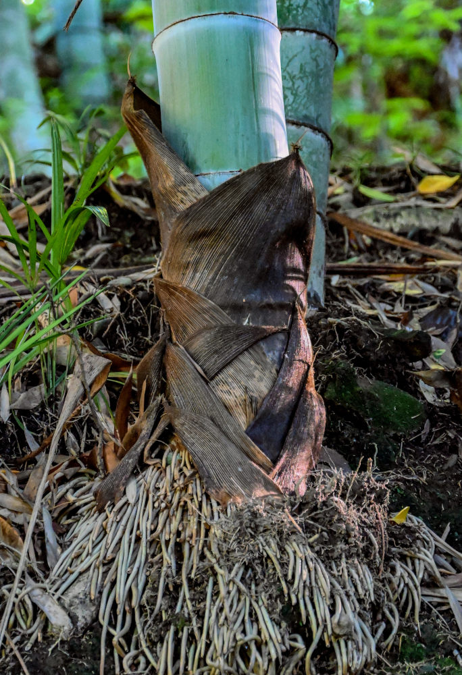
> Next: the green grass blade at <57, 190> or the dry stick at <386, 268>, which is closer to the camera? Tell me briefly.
Pretty sure it's the green grass blade.
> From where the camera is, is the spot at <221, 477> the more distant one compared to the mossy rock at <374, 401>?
no
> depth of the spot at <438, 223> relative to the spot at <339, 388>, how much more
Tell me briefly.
It's 49.6 cm deeper.
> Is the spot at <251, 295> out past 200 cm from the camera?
no
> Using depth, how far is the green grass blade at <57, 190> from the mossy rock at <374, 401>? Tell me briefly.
Best guess: 45.3 cm.
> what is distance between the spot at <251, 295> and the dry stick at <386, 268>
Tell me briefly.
51.0 cm
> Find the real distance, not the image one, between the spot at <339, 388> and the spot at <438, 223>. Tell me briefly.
Around 60.8 cm.
